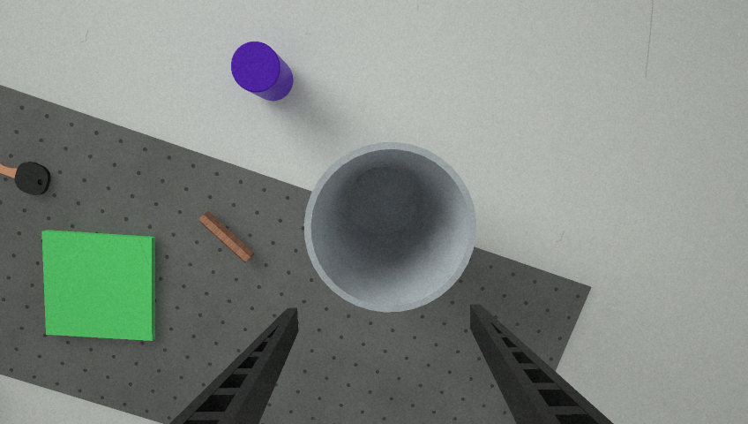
The Euclidean distance from the gripper fingertips to the key is 0.279 m.
With respect to the gripper tips, the lateral displacement of the cup is 0.006 m to the right.
Counting only the direction the gripper points, the cup is ahead of the jaw tips by 0.143 m.
The alignment correction needed for the driver bit in the gripper's frame is 0.106 m to the left and 0.003 m up.
With respect to the gripper tips, the lateral displacement of the cylinder is 0.069 m to the left.
Along where the gripper points, the separation between its tips and the cylinder is 0.102 m.
In gripper coordinates, the offset from the fingertips to the point at x=680, y=227 is 0.212 m to the right, 0.008 m up and 0.154 m forward.
